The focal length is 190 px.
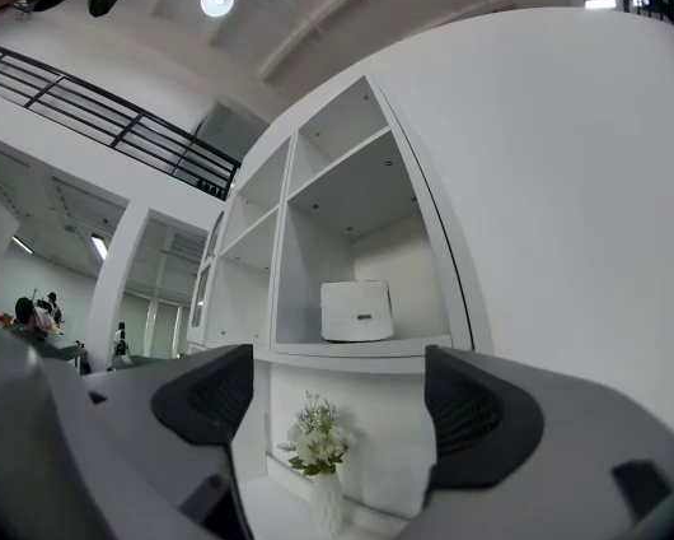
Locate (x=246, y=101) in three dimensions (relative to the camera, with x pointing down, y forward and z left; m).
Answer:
(-2.888, 2.421, 1.561)

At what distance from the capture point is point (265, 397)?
0.627 meters

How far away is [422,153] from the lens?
0.663 feet

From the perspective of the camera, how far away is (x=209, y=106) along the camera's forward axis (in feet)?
6.714

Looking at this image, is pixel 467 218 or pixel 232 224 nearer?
pixel 467 218

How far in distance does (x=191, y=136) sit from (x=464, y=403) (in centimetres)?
331.1

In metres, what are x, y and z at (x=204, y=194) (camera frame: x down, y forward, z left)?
(-0.858, 1.846, 1.534)

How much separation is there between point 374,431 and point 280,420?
0.380 meters

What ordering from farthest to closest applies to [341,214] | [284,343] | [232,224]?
[232,224], [341,214], [284,343]

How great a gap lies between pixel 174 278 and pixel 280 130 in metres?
3.936

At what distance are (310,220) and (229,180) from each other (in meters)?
2.656

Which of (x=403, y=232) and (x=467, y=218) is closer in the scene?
(x=467, y=218)

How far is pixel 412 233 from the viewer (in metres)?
0.441

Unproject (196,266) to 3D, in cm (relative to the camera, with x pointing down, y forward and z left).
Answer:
(-2.7, 294.4, 248.1)

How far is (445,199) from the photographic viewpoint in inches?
6.72

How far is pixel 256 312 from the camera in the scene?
0.698m

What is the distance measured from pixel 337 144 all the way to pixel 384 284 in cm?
53.5

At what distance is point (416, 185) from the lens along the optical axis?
19.5cm

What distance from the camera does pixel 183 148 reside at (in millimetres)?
1880

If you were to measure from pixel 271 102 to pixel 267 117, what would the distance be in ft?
1.713

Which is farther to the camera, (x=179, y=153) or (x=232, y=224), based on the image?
(x=179, y=153)

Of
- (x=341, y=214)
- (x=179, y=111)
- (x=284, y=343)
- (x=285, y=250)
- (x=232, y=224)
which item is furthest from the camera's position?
(x=179, y=111)

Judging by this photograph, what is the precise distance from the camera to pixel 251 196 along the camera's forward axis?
2.533 feet
